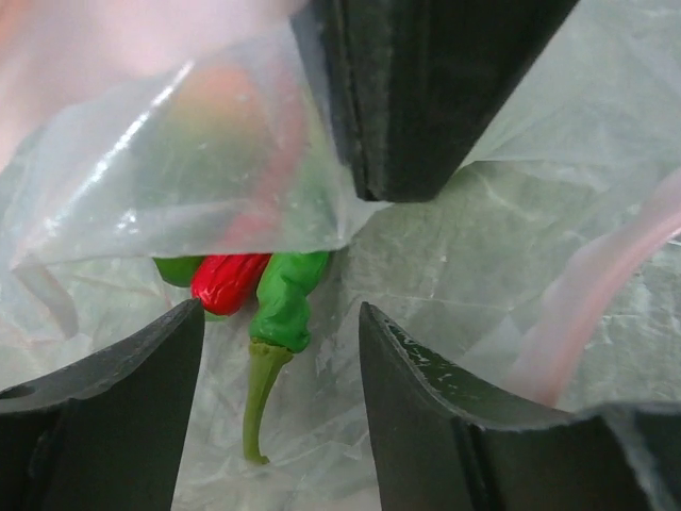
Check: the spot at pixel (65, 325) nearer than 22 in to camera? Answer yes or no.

Yes

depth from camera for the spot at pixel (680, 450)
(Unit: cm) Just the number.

3.4

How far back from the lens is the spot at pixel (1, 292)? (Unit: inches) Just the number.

11.6

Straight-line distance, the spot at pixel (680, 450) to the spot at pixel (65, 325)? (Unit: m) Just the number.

0.297

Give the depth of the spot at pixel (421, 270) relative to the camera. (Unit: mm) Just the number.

206

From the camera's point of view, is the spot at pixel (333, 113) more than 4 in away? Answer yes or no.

No

